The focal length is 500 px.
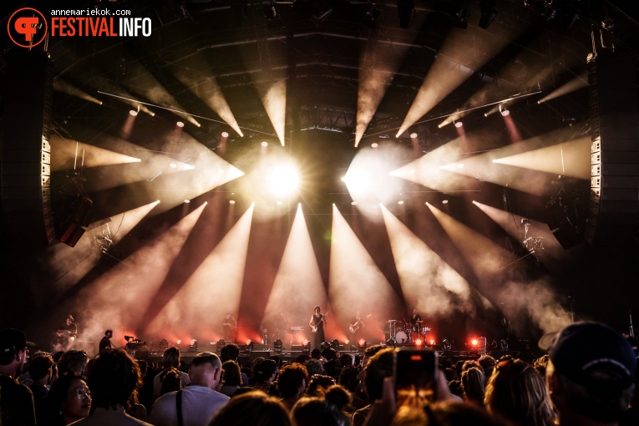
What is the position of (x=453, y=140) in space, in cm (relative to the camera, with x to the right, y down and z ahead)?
(364, -195, 1358)

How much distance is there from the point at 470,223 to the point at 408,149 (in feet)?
12.4

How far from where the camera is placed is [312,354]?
7.85 meters

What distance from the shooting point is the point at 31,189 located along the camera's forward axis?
769 cm

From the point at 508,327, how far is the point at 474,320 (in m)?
1.63

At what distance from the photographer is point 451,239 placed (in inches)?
662

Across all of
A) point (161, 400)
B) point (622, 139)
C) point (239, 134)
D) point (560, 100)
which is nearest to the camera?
point (161, 400)

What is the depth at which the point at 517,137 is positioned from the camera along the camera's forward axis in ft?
40.8

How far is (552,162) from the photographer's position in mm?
11633

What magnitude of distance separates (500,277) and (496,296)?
0.64 meters

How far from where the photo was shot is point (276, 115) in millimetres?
13836

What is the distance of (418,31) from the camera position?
37.3ft

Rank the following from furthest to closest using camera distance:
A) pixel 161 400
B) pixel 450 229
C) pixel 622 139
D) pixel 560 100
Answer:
pixel 450 229 → pixel 560 100 → pixel 622 139 → pixel 161 400

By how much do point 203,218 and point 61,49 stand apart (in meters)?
8.67

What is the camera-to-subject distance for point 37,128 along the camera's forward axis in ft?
25.1

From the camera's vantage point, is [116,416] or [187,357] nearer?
[116,416]

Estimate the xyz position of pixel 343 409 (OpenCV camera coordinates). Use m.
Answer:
(0.14, 1.14, 2.90)

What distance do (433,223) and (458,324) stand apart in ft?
11.3

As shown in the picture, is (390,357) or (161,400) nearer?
(390,357)

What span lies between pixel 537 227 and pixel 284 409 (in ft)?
43.8

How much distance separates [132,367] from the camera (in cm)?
254

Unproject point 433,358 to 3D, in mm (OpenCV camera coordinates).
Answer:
(319, 406, 1397)

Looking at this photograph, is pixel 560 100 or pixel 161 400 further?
pixel 560 100
